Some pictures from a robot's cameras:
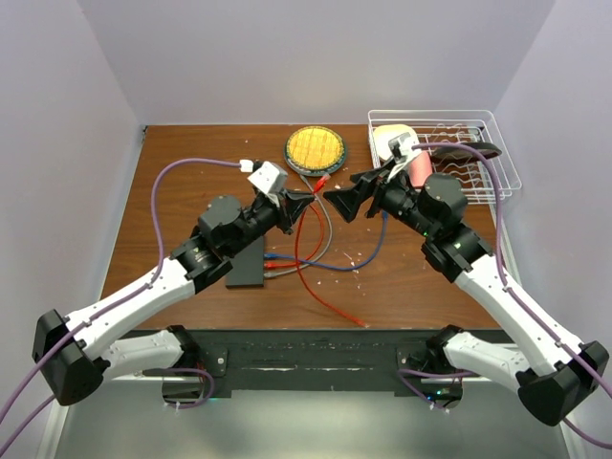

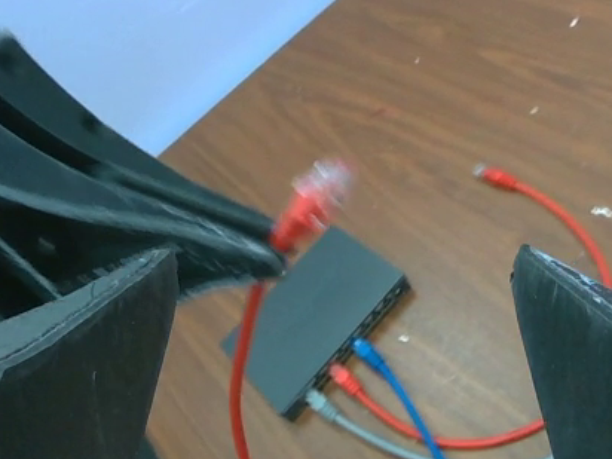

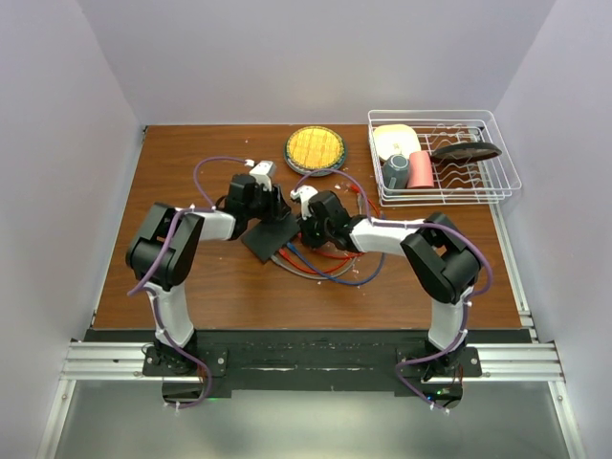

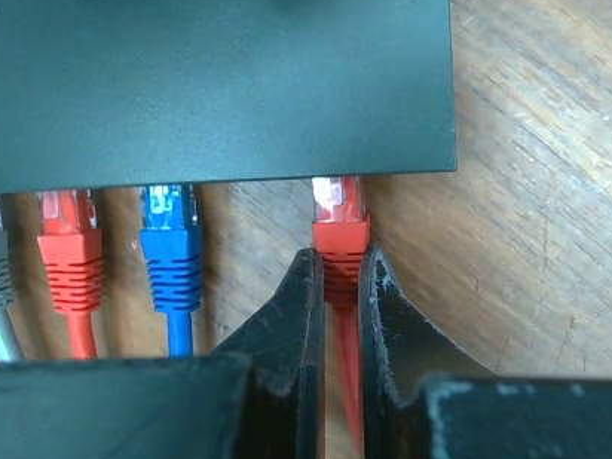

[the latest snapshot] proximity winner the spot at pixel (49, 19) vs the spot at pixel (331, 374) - The spot at pixel (49, 19).
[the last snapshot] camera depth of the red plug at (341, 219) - 136 mm.
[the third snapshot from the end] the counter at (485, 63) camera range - 649 mm.
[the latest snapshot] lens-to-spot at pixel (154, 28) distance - 118 mm.
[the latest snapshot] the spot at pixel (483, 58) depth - 141 mm.
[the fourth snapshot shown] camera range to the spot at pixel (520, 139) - 142 mm.
